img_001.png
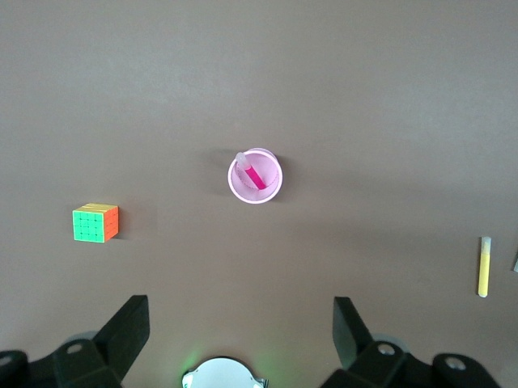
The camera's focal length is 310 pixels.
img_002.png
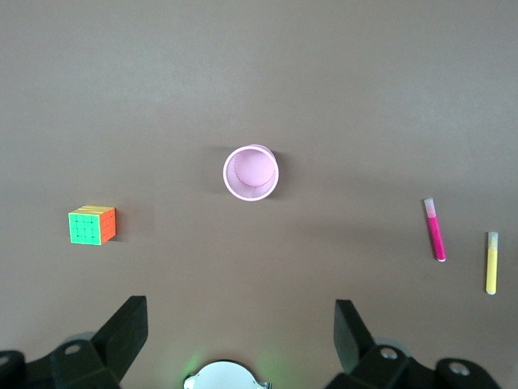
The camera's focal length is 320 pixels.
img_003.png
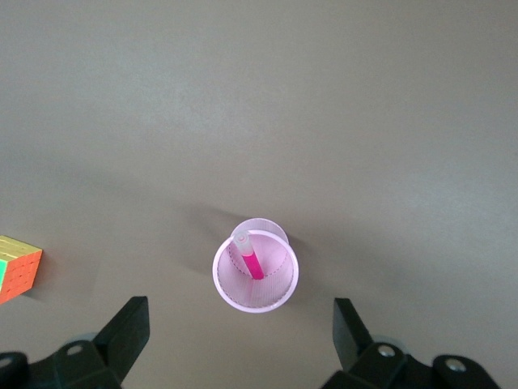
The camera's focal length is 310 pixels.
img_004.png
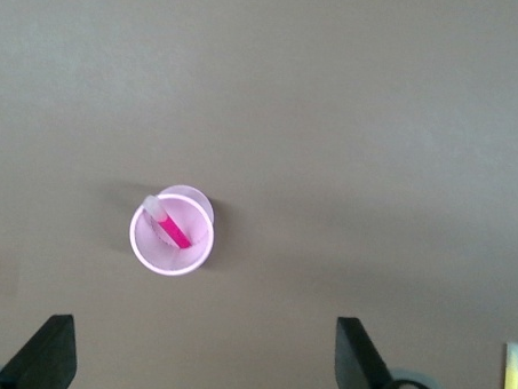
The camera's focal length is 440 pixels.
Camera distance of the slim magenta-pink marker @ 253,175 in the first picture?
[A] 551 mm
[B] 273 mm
[A]
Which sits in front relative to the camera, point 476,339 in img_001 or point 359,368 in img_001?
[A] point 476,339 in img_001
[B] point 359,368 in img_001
[B]
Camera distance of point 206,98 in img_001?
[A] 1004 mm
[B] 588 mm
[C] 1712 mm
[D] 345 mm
[B]
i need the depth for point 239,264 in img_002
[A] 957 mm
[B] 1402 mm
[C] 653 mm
[C]
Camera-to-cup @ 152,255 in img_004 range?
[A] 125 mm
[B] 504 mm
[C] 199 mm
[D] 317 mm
[B]
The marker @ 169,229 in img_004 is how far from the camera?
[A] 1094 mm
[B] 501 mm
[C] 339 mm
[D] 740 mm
[B]
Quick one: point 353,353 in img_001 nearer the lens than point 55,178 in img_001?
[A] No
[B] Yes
[B]
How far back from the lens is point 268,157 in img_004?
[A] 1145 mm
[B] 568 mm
[B]
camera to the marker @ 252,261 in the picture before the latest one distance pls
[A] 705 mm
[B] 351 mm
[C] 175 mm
[B]
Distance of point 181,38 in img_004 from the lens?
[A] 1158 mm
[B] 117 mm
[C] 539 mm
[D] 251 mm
[C]
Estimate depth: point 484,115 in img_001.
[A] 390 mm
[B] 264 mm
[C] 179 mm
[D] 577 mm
[D]
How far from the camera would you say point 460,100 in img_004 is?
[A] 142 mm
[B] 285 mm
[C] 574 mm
[C]
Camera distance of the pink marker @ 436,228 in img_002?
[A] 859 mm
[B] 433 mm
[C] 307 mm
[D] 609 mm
[D]
